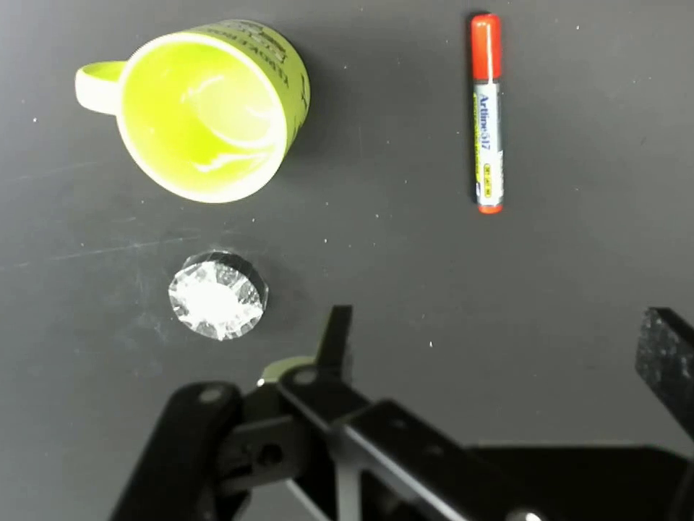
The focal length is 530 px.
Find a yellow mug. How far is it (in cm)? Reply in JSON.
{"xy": [206, 96], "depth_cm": 34.7}
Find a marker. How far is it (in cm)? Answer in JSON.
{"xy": [486, 22], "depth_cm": 32.2}
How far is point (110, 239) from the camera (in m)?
0.41
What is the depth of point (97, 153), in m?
0.38
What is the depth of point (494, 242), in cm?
41.2
